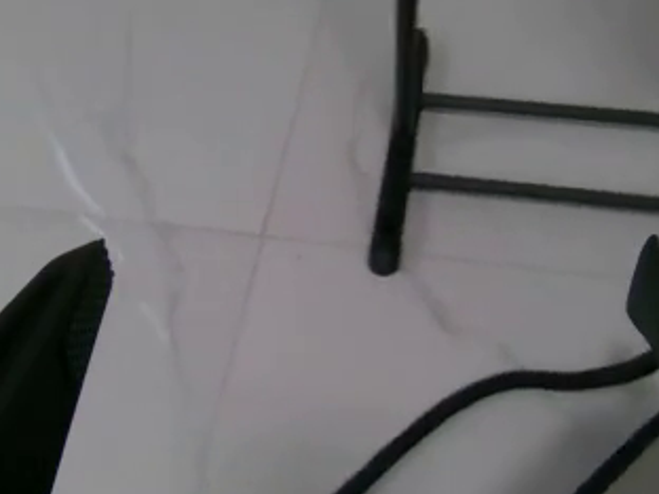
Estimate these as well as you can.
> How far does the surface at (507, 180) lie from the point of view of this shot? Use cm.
That's 90.5 centimetres.
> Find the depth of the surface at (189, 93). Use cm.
Approximately 101.1 centimetres.
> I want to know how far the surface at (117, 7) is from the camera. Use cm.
Estimated at 112.1 centimetres.
